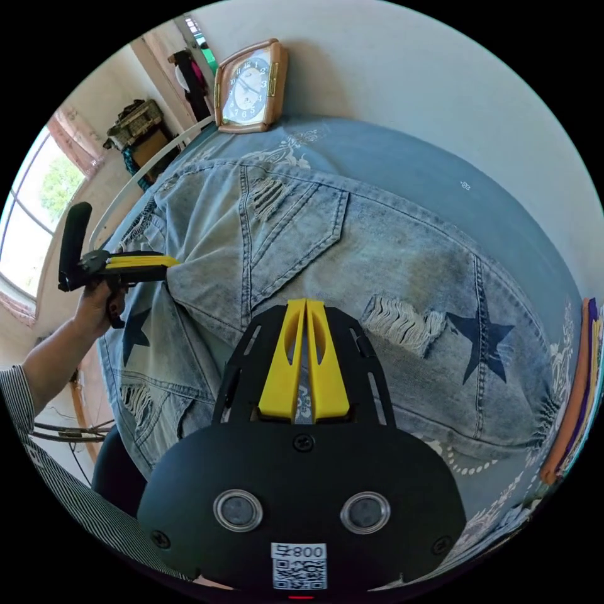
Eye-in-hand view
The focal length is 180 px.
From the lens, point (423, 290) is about 189 mm away.
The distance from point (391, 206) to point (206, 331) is 341 mm.
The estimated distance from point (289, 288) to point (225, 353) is 123 mm.
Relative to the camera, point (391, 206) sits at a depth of 228 mm.
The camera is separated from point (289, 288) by 228 mm.
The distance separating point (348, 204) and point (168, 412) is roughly 431 mm.
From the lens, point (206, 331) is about 237 mm away.
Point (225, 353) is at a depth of 220 mm.
